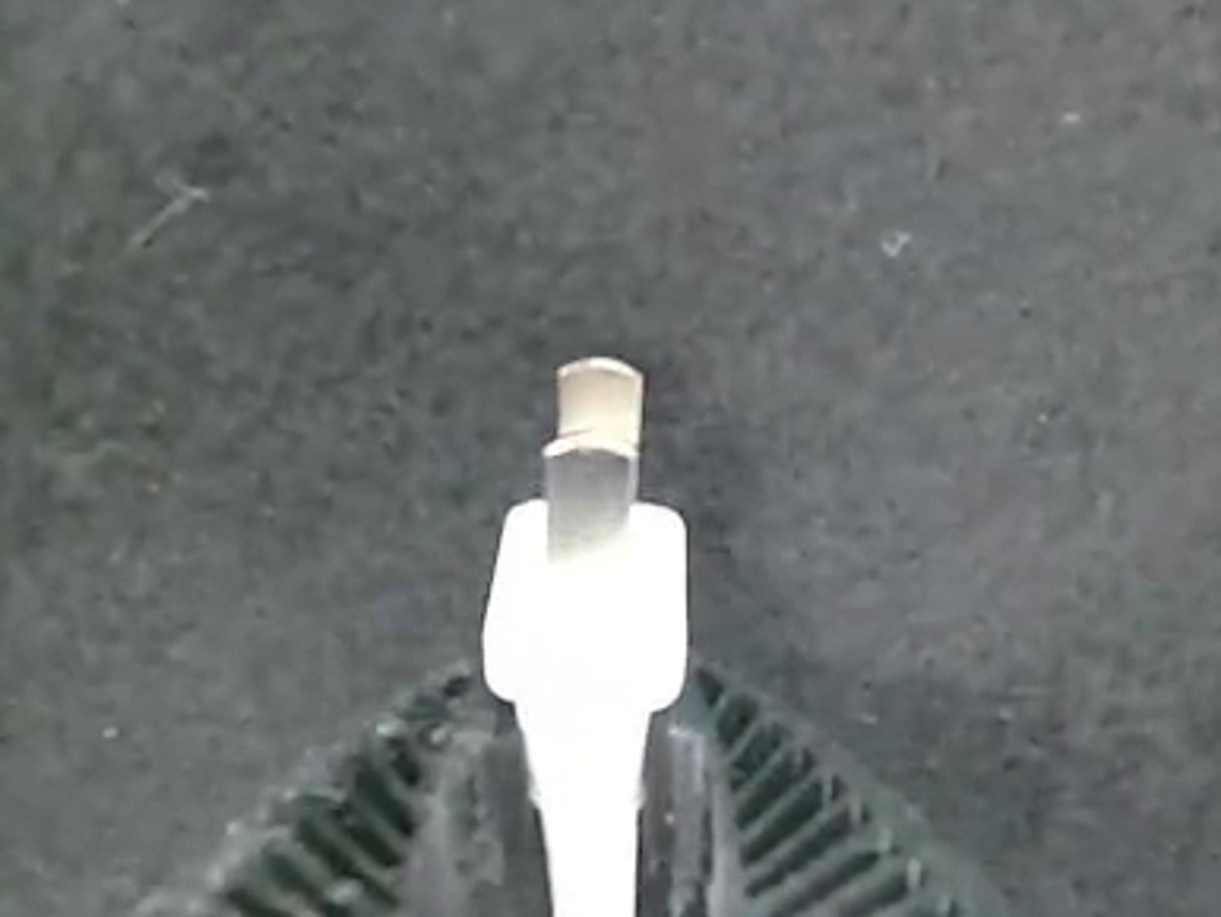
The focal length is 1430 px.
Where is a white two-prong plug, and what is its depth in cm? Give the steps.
Pixel: (589, 630)
Endpoints: (481, 633), (683, 672)
Size in the image = sqrt((683 - 481)**2 + (672 - 633)**2) = 206 px
True size ~ 1.6 cm
Depth = focal length * true size / size in the image = 1430 * 1.6 / 206 = 11.1 cm
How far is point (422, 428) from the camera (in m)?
0.113
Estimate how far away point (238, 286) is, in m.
0.109
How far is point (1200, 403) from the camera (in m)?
0.112
